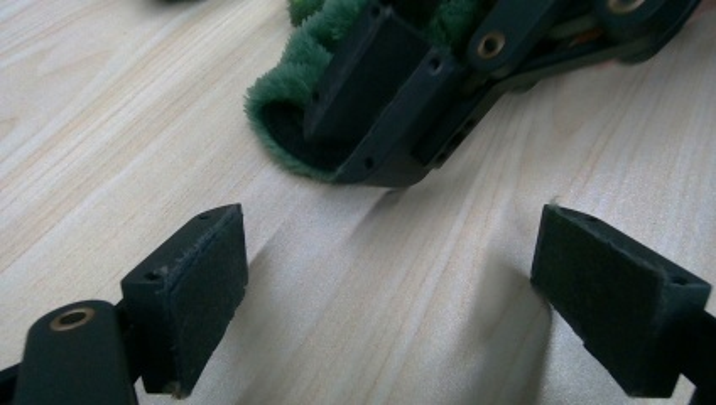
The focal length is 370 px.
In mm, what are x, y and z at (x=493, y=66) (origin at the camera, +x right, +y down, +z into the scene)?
(27, -27, 72)

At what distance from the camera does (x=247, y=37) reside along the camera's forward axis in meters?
0.151

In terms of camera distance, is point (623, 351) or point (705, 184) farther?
point (705, 184)

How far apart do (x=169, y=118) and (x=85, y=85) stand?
0.040 m

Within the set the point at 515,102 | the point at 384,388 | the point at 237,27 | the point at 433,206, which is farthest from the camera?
the point at 237,27

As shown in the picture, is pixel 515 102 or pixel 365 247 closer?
pixel 365 247

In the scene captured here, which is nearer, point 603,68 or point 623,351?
point 623,351

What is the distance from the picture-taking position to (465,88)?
0.081 m

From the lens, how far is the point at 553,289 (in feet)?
0.281

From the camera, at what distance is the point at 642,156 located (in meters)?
0.123

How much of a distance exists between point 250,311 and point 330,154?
5.1cm

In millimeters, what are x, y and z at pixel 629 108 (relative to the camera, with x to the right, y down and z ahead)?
(99, -34, 132)

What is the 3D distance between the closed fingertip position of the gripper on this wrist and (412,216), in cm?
0.8

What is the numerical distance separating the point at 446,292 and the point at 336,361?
0.035 meters

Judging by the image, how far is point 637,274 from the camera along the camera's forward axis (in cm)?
6.1

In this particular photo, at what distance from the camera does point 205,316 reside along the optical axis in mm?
67

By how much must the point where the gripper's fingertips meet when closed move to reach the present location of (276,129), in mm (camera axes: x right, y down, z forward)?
(-35, -31, 1)

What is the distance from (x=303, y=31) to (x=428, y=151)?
0.194ft

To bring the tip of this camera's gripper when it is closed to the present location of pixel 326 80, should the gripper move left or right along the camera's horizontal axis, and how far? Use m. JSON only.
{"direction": "left", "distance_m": 0.018}

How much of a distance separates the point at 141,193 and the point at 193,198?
0.057 feet

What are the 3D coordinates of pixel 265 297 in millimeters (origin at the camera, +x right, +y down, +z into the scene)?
(-25, 26, 101)

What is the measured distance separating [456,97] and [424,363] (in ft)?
0.216

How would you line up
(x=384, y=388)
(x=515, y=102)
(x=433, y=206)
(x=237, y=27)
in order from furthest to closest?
(x=237, y=27) → (x=515, y=102) → (x=433, y=206) → (x=384, y=388)

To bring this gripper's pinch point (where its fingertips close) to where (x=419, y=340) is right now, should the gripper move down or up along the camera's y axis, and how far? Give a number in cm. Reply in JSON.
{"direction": "down", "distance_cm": 2.8}

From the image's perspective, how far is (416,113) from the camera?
0.081m

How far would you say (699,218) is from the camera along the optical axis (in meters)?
0.112

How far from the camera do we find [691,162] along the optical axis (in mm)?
121
